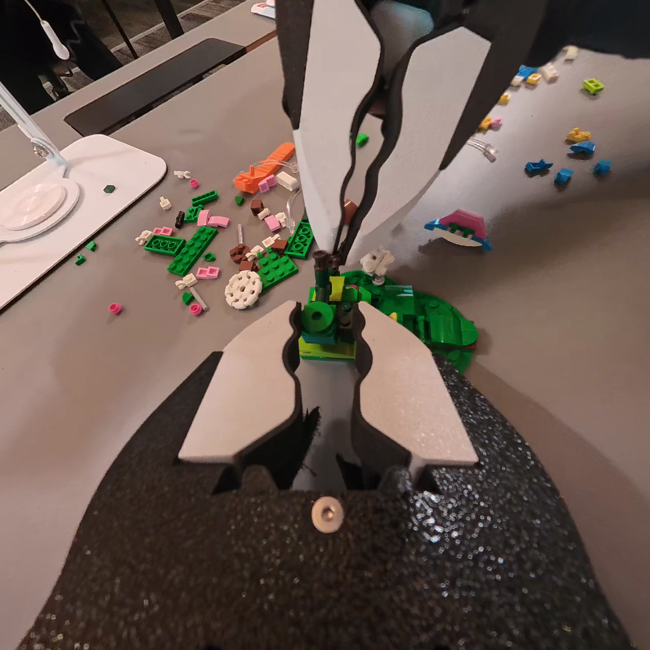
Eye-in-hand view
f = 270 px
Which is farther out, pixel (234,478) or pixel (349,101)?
pixel (349,101)
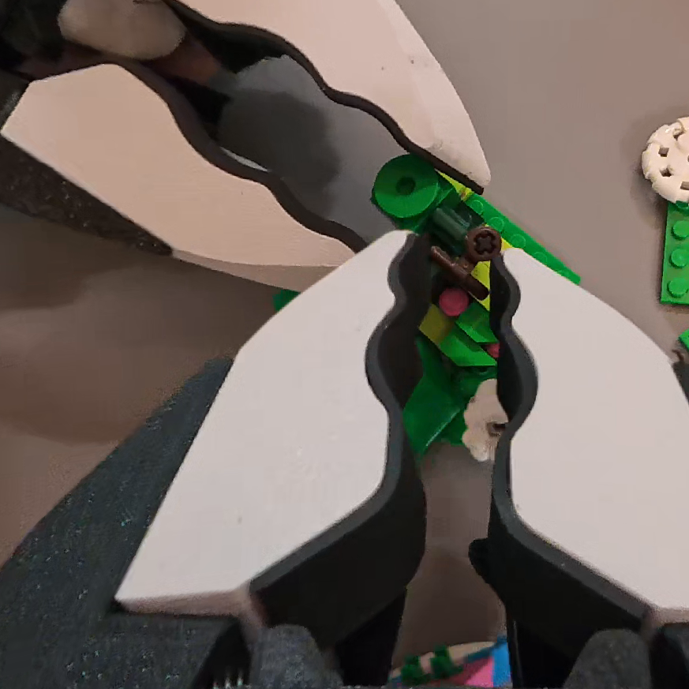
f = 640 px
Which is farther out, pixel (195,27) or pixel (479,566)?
pixel (479,566)
